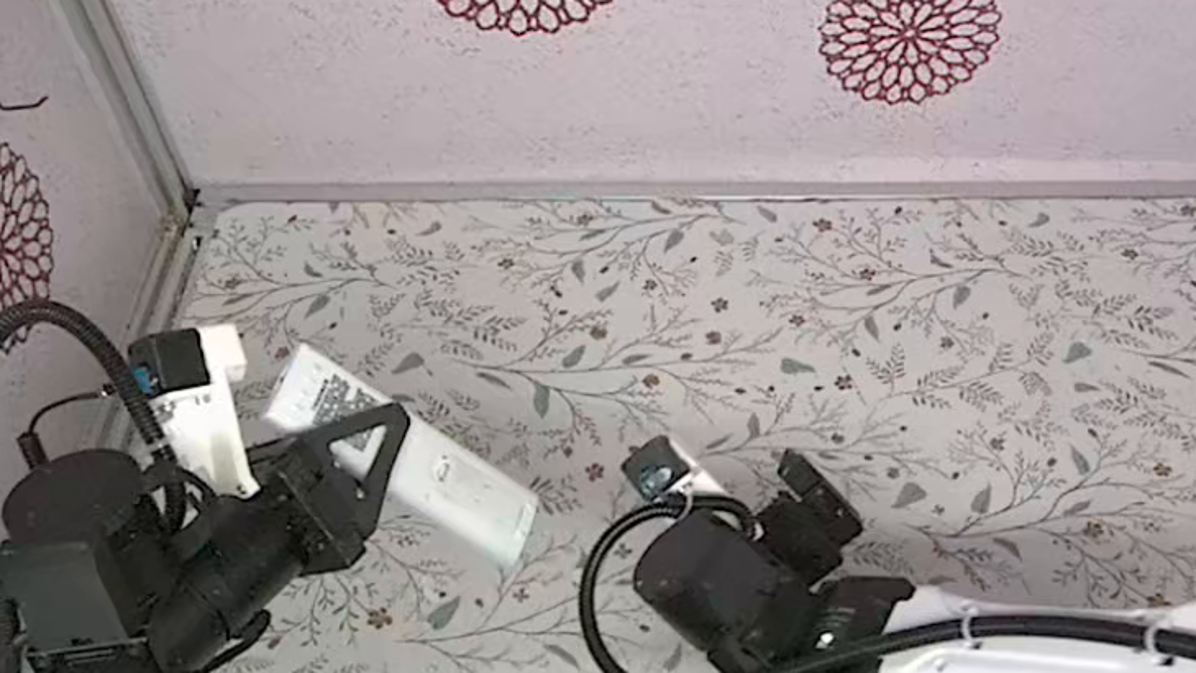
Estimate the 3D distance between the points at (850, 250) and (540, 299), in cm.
30.5
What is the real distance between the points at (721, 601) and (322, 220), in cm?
72.7
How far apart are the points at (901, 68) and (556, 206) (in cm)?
36.7
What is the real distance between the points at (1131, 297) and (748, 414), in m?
0.390
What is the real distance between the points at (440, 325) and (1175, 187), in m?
0.761
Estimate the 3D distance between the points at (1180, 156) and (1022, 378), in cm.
34.6
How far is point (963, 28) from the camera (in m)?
1.147
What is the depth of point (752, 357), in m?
1.112
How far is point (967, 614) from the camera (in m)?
0.597
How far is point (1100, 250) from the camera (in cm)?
119.7
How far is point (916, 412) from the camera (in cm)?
108.6
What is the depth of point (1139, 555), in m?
0.981
